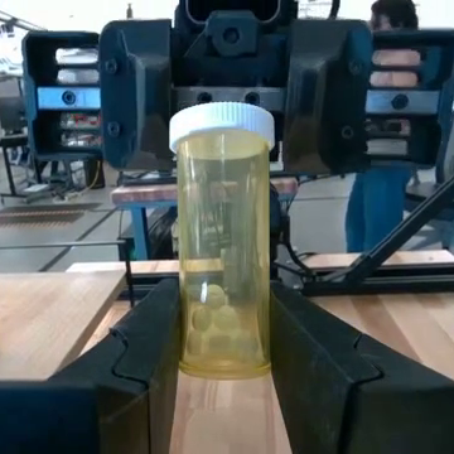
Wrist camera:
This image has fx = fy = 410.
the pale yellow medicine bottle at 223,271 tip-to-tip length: 0.07 m
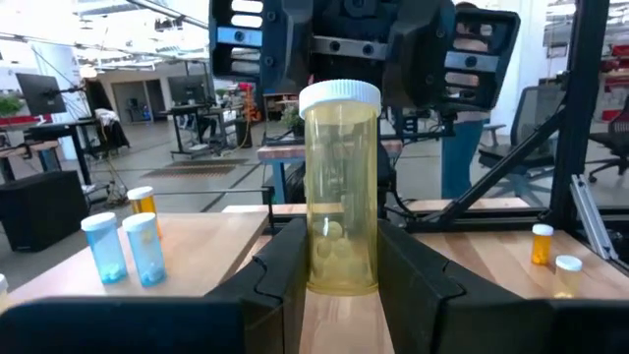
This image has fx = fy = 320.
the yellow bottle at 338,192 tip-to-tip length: 0.06 m
